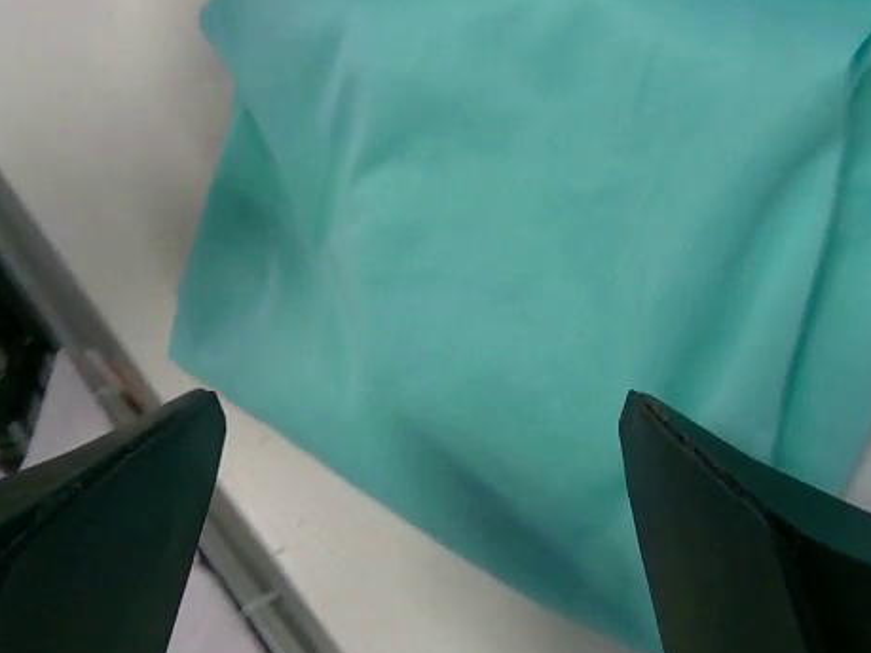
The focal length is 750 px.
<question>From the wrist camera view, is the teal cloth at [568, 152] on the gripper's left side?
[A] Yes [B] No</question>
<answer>B</answer>
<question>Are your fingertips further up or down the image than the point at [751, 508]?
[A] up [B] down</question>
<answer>A</answer>
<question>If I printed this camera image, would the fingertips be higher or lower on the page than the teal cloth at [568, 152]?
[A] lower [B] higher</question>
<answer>A</answer>
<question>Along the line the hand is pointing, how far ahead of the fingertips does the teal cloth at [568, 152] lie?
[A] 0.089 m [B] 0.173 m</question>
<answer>A</answer>
